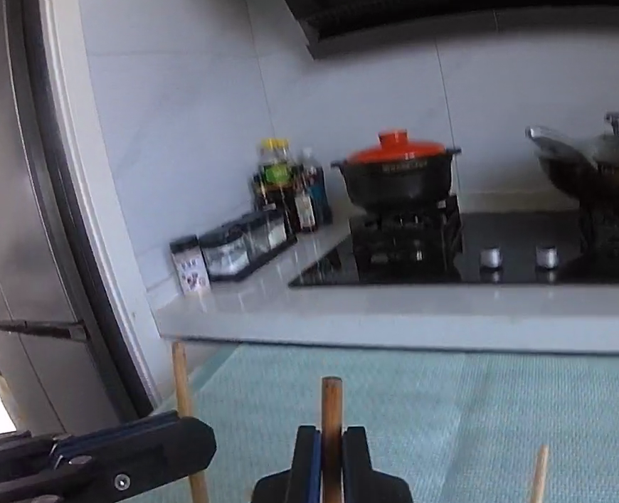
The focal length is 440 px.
less depth (the spot at column 614, row 486 vs the spot at column 504, row 430):
the spot at column 614, row 486
less depth (the spot at column 573, row 258 vs the spot at column 597, row 134):
the spot at column 573, row 258
less depth (the spot at column 524, row 469 vs the spot at column 171, row 93):
the spot at column 524, row 469
